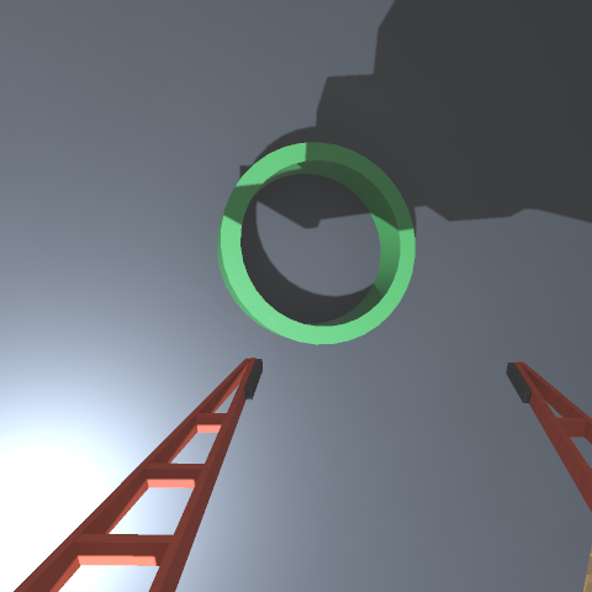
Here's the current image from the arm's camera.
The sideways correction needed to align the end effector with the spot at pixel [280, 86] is 5 cm left.
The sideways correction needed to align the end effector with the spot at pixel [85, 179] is 12 cm left.
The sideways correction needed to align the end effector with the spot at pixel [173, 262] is 9 cm left.
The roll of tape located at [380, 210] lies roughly 12 cm from the fingertips.
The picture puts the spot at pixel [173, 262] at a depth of 21 cm.
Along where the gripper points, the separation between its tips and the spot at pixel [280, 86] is 13 cm.
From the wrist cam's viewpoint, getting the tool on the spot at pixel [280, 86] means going up.
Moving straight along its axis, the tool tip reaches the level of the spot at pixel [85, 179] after 8 cm.
